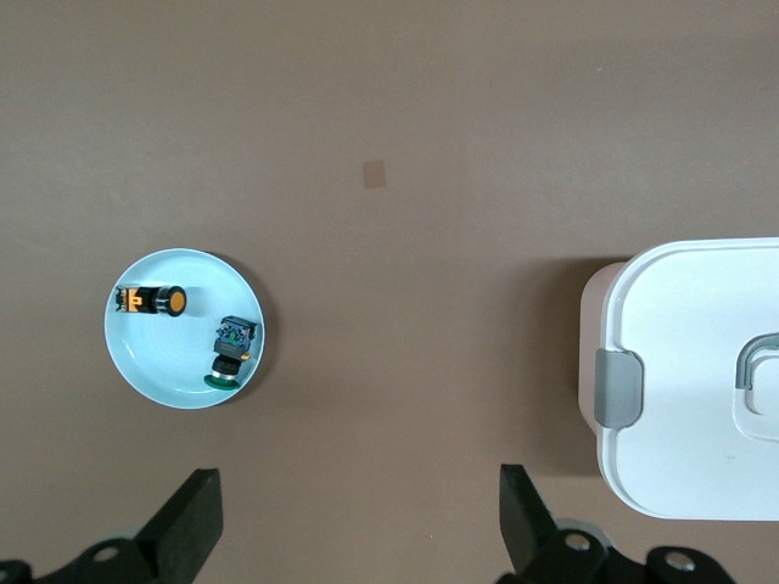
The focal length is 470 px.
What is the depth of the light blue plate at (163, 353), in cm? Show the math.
Actual size ≈ 18.3 cm
Edge pixels: (184, 250), (184, 408)
Size in the image = 408 − 250 = 158 px
Depth = focal length × actual size / size in the image = 470 × 18.3 / 158 = 54.4 cm
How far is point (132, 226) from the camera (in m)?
0.538
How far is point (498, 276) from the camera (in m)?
0.529
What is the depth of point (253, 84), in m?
0.514
